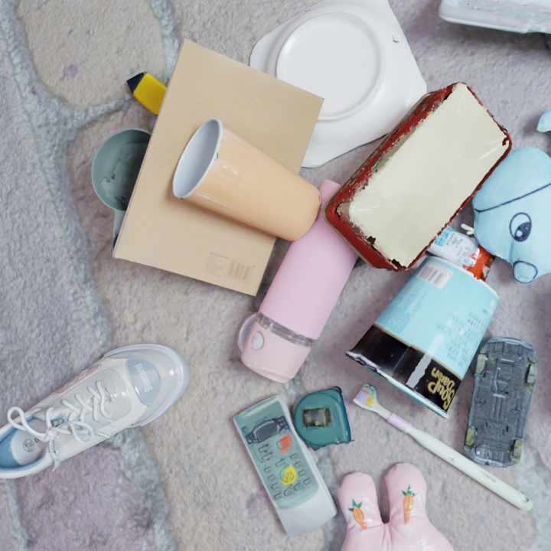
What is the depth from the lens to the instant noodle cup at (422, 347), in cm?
64.2
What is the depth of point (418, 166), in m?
0.591
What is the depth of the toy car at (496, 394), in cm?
64.8
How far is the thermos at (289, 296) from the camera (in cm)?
69.8
